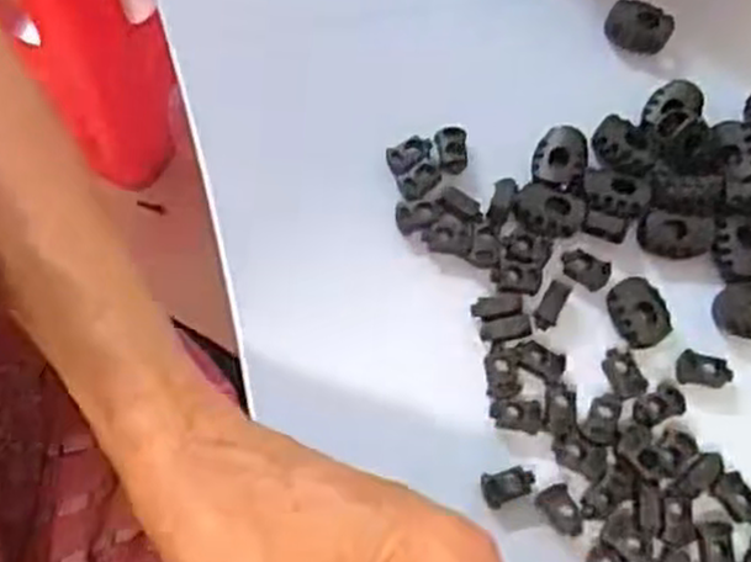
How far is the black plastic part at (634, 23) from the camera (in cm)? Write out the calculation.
Opposite edges: (603, 27), (674, 27)
True size ≈ 2.4 cm
Size in pixels = 674 - 603 = 71 px
Focal length ≈ 940 px
Distance from the camera = focal length * true size / size in pixels = 940 * 2.4 / 71 = 31.8 cm
